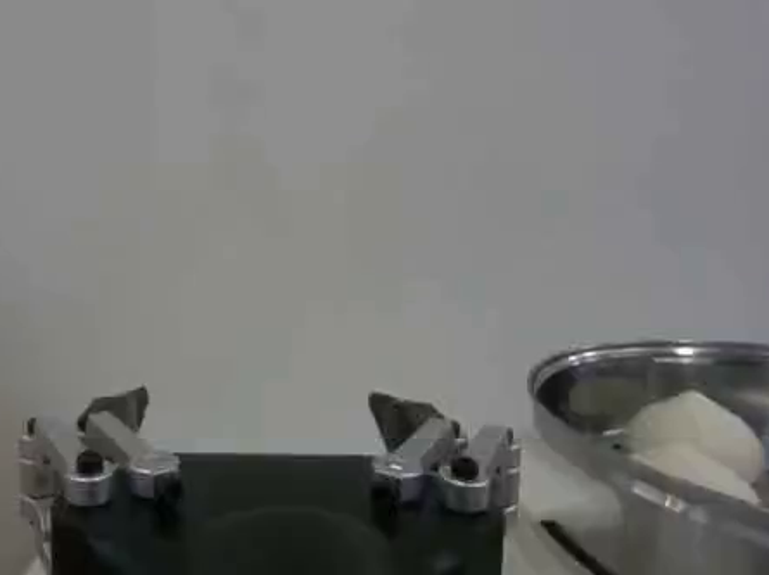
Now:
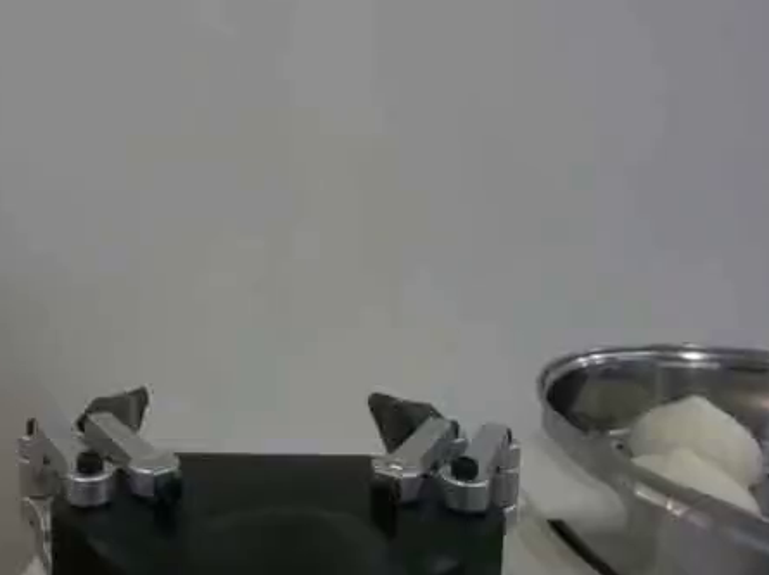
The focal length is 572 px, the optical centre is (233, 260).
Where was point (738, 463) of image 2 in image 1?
[740, 458]
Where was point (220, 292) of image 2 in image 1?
[208, 302]
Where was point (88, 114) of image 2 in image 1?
[71, 126]
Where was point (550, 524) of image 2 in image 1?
[543, 525]
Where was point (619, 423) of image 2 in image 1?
[616, 421]
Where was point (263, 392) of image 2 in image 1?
[255, 403]
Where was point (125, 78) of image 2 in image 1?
[107, 89]
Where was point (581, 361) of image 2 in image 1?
[572, 360]
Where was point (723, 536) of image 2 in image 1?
[723, 532]
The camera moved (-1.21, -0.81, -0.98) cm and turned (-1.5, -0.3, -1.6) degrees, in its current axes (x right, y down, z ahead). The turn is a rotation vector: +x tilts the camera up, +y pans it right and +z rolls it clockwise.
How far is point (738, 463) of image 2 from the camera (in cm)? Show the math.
In image 1: (740, 458)
Lens distortion: small
With the camera's turn undone = (740, 458) rotated by (1.5, 0.3, 1.6) degrees = (735, 456)
Parallax in y = 456 - 463 = -7 px, too small to triangulate
Depth by eye ≈ 39.7 cm
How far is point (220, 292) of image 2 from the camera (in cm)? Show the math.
In image 1: (208, 302)
Lens distortion: small
With the camera's turn undone = (208, 302) rotated by (1.5, 0.3, 1.6) degrees = (210, 286)
Parallax in x = 210 - 220 = -10 px
Pixels from centre = 210 - 233 = -23 px
Depth = (focal length × move right - pixels from centre × move ahead) / parallax = (572 × (-1.21) - (-23) × (-0.98)) / (-10) = (-692.12 - 22.54) / (-10) = -714.66 / (-10) = 71.5 cm
